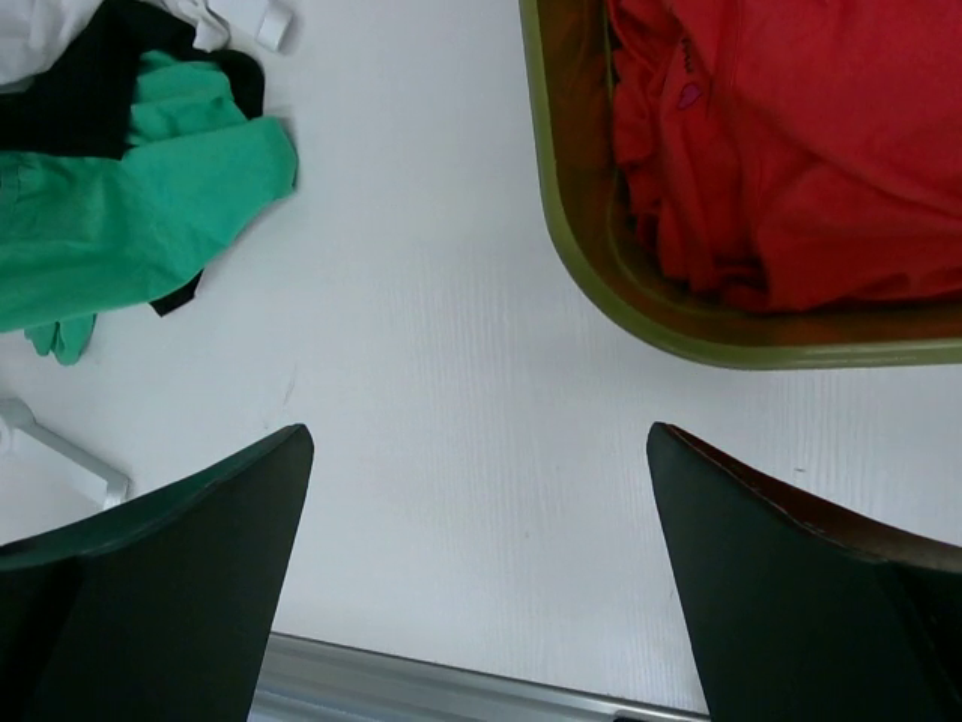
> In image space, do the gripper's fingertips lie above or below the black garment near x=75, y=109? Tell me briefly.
In the picture, the gripper's fingertips are below the black garment near x=75, y=109.
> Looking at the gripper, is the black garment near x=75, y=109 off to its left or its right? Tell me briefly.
Confirmed: left.
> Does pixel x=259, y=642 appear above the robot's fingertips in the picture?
No.
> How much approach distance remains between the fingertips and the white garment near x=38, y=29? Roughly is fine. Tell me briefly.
13 inches from the fingertips.
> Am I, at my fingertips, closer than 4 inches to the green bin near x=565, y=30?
no
